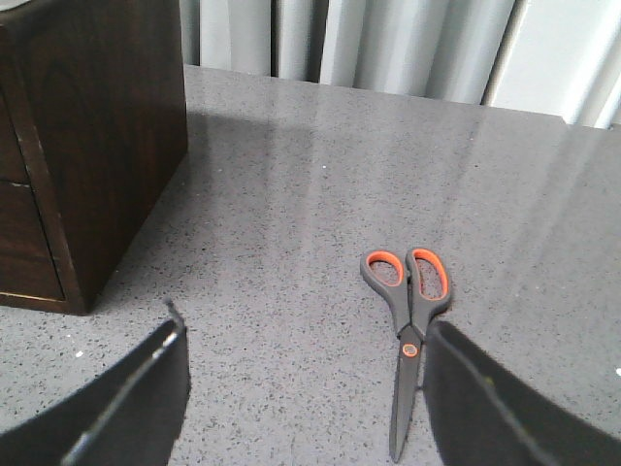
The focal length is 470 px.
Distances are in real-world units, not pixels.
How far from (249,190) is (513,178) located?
0.32 m

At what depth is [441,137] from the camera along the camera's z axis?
636 mm

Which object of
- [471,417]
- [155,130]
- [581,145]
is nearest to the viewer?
[471,417]

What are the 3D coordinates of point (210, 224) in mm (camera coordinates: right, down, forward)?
(-98, 2, 448)

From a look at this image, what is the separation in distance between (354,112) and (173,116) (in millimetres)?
283

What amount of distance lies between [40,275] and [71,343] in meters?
0.05

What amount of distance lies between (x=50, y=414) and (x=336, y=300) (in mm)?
323

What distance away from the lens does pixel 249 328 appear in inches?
14.07

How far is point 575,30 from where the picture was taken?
64.4 centimetres

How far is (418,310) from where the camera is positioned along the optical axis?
0.38 m

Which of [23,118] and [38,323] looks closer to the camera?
[23,118]

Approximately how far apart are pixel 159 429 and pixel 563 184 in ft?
1.91

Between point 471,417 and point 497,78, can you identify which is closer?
point 471,417

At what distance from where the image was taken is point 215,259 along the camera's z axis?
0.41 metres

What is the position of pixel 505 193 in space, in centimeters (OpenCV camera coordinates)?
(21.7, -3.3, 54.3)

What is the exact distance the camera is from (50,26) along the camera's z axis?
0.842 feet

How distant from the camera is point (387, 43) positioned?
70.5 centimetres

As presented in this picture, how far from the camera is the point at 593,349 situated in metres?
0.38

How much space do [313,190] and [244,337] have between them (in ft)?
0.67

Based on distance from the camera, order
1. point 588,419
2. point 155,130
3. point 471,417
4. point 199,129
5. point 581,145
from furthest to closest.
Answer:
1. point 581,145
2. point 199,129
3. point 155,130
4. point 588,419
5. point 471,417

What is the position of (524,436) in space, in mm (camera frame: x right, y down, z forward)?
(31, 31, 70)

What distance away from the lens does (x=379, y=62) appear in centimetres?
72.6

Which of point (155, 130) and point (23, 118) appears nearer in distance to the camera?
point (23, 118)
